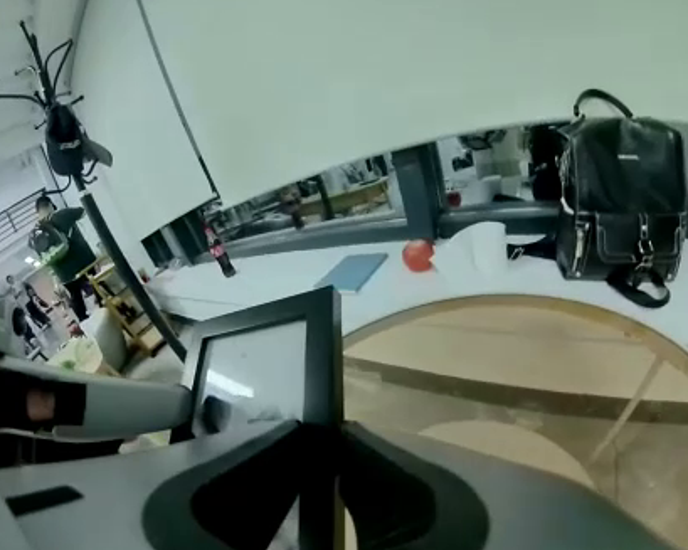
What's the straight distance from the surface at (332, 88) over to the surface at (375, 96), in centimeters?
Approximately 12.5 cm.

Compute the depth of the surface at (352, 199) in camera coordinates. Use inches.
It's about 78.5 in away.

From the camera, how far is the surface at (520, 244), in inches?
The surface at (520, 244) sits about 23.3 in away.

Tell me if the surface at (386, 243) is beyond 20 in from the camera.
yes

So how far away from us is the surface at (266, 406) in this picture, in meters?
It's 0.110 m away.

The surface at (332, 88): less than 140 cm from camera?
yes

